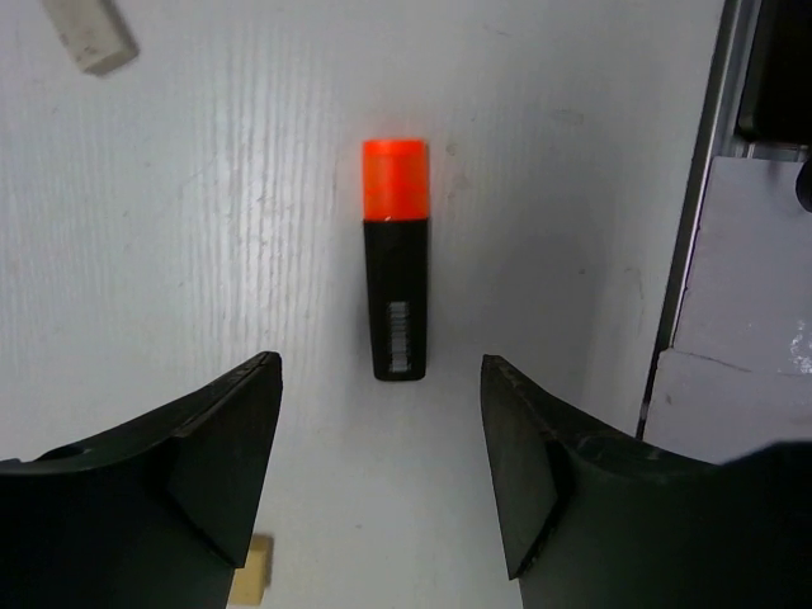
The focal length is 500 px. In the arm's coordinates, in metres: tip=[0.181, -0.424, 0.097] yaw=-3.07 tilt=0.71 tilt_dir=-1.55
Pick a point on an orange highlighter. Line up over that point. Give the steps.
Orange highlighter: at (396, 260)
Going straight down, the gripper lands at: (378, 319)
Gap right in the image ~ 0.008 m
Gap up in the image ~ 0.027 m
Image right, in the arm's axes = (cos(yaw), sin(yaw)) = (cos(-3.07), sin(-3.07)) = (-0.997, -0.072)
Image up, in the arm's axes = (-sin(yaw), cos(yaw)) = (0.072, -0.997)
Move = gap right * image right + gap up * image up = 0.008 * (-0.997, -0.072) + 0.027 * (0.072, -0.997) = (-0.006, -0.027) m
Goal = tip + move = (0.181, -0.424) + (-0.006, -0.027) = (0.175, -0.451) m
Distance to move = sqrt((-0.006)**2 + (-0.027)**2) = 0.028 m
Lined up already (within 0.02 m)? 0.028 >= 0.02, so no
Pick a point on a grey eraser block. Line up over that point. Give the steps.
Grey eraser block: at (88, 32)
Going straight down, the gripper lands at: (378, 319)
Gap right in the image ~ -0.112 m
Gap up in the image ~ 0.114 m
Image right, in the arm's axes = (cos(yaw), sin(yaw)) = (cos(-3.07), sin(-3.07)) = (-0.997, -0.072)
Image up, in the arm's axes = (-sin(yaw), cos(yaw)) = (0.072, -0.997)
Move = gap right * image right + gap up * image up = -0.112 * (-0.997, -0.072) + 0.114 * (0.072, -0.997) = (0.120, -0.106) m
Goal = tip + move = (0.181, -0.424) + (0.120, -0.106) = (0.301, -0.530) m
Distance to move = sqrt(0.120**2 + (-0.106)**2) = 0.160 m
Lined up already (within 0.02 m)? 0.160 >= 0.02, so no
